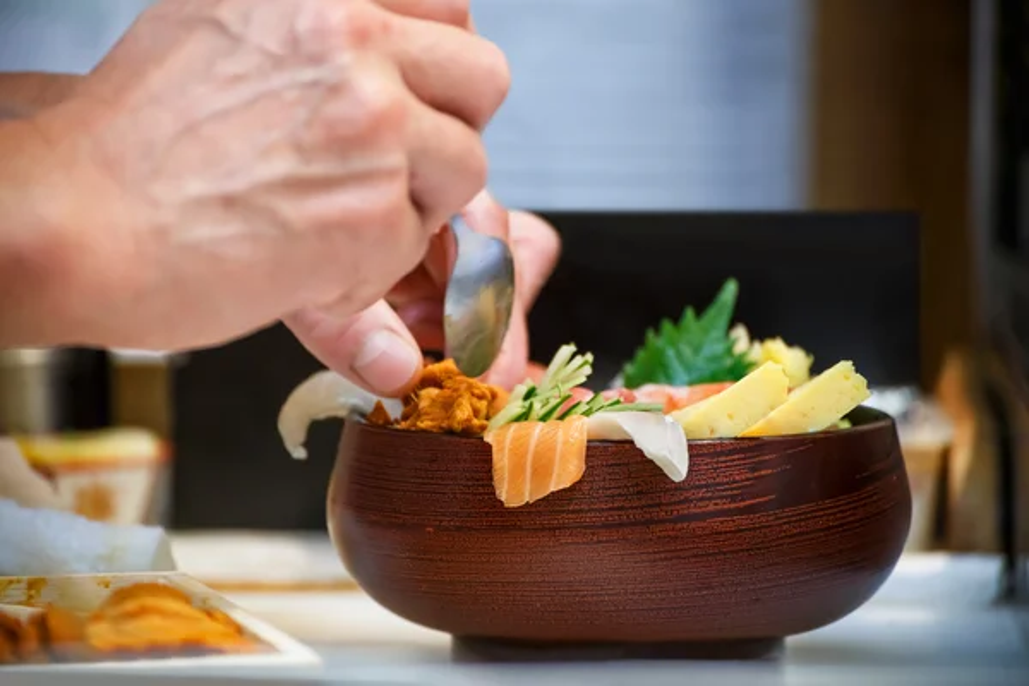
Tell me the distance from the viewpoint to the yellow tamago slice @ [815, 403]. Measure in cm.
Approximately 62.1 cm.

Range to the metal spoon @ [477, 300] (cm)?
The metal spoon @ [477, 300] sits about 63.9 cm away.

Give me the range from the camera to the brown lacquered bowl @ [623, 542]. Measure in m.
It's 0.602 m away.

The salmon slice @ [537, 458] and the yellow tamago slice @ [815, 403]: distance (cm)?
About 8.6 cm.

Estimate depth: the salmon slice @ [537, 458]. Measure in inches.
23.4 in from the camera.

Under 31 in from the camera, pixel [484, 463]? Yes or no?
yes

